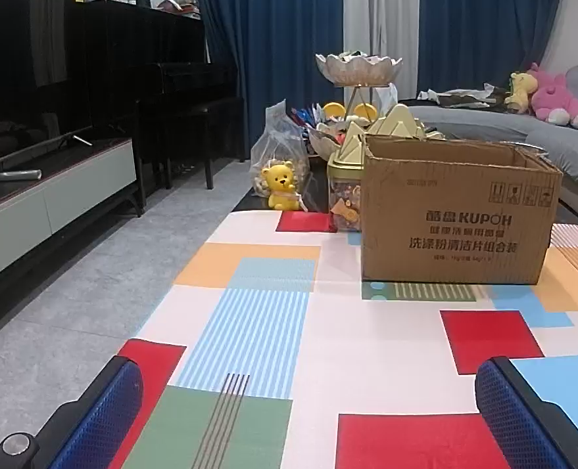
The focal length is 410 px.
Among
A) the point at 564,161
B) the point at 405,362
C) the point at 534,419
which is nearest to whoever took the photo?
the point at 534,419

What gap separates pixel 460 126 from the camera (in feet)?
6.470

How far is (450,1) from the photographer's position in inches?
94.74

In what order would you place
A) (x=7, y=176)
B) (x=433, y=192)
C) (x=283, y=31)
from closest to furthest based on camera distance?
(x=433, y=192), (x=7, y=176), (x=283, y=31)

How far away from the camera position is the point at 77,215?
4.709 feet

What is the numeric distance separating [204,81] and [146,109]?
49.6 cm

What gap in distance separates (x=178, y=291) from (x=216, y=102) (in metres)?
2.056

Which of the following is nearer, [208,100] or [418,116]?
[418,116]

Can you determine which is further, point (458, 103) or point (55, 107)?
point (458, 103)

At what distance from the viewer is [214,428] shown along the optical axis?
278 millimetres

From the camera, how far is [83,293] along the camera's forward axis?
1257 mm

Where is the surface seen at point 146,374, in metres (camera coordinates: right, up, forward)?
(-0.130, -0.126, 0.335)

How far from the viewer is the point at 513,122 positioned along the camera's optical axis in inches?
77.83

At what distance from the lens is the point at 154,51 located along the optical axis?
7.070 feet

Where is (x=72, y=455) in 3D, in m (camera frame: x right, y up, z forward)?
(-0.045, -0.045, 0.066)

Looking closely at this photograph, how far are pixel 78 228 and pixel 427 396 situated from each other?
4.875 ft

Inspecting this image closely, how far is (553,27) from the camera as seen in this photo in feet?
7.619

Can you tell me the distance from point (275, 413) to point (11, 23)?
67.15 inches

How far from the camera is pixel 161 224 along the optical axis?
181.1 cm

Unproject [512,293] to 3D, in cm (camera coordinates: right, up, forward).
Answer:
(26.9, -7.1, 43.2)

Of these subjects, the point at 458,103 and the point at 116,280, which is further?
the point at 458,103

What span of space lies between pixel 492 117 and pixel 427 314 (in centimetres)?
207.4

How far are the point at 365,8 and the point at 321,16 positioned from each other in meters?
0.323
